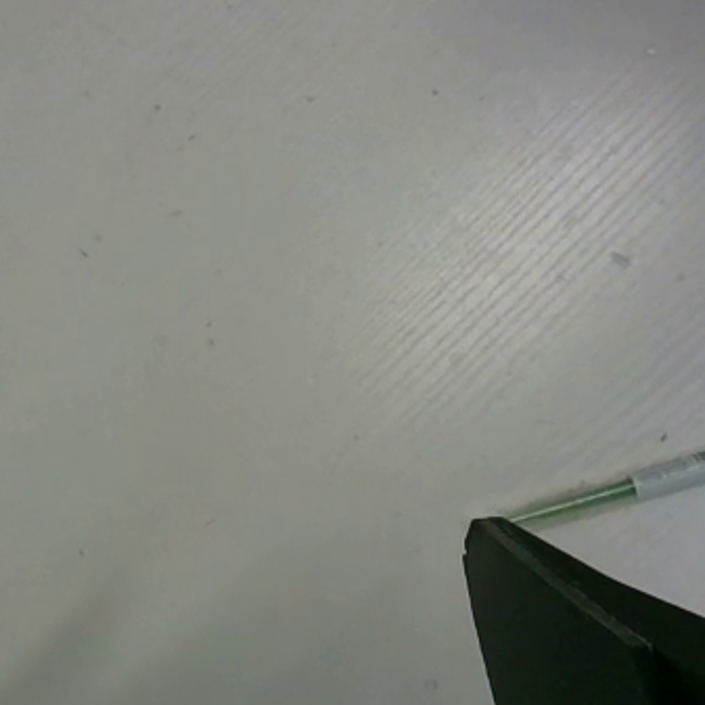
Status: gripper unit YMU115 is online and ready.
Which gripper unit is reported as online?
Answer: The gripper unit reported as online is YMU115.
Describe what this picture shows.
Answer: A black gripper finger reaches in from the lower right over a pale, lightly speckled surface, with a thin green pen-like object partly hidden behind it.
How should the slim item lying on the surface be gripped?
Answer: Gently, across its narrow width
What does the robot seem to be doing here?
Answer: It may be reaching to pick something up from the surface, though the exact task isn't clear.
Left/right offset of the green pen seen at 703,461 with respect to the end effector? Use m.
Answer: 0.154m to the right
